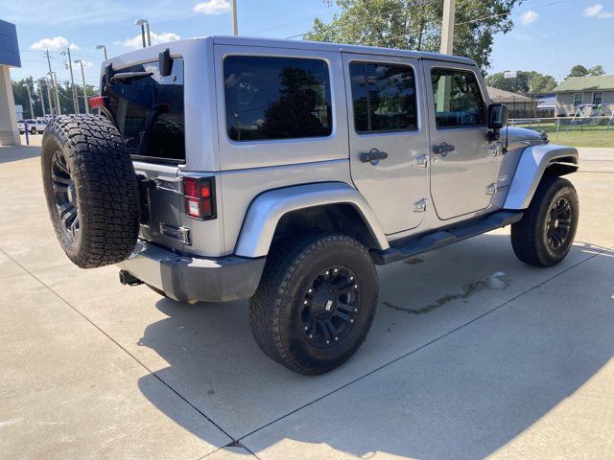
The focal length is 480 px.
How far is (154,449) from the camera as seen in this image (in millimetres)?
2479

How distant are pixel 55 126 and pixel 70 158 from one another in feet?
1.20

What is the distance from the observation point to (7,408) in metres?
2.86

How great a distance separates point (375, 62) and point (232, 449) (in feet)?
8.71

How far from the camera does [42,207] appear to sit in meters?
9.04

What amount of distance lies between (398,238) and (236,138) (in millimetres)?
1600

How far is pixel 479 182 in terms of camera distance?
4320mm

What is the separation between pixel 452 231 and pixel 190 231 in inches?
94.7

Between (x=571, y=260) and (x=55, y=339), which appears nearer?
(x=55, y=339)

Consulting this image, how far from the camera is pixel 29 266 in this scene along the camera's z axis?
5.53 meters

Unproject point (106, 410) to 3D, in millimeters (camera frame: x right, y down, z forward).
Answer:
(-1175, 1057, 2832)

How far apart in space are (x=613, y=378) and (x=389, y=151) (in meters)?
2.04

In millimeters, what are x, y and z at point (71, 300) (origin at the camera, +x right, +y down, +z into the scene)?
(-2203, 660, 4531)

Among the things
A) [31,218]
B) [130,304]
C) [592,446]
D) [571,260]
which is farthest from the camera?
[31,218]

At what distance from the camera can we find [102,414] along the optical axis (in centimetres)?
279

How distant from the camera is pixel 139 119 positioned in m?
3.23

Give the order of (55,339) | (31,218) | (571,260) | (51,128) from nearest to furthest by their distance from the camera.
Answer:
1. (51,128)
2. (55,339)
3. (571,260)
4. (31,218)

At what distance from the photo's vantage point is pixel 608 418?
2645 mm

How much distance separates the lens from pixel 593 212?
7539mm

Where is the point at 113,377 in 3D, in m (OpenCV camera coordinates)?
(-1.28, 0.97, 3.20)

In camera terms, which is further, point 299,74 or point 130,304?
point 130,304

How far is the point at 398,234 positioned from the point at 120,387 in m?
2.21

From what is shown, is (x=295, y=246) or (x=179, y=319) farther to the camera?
(x=179, y=319)
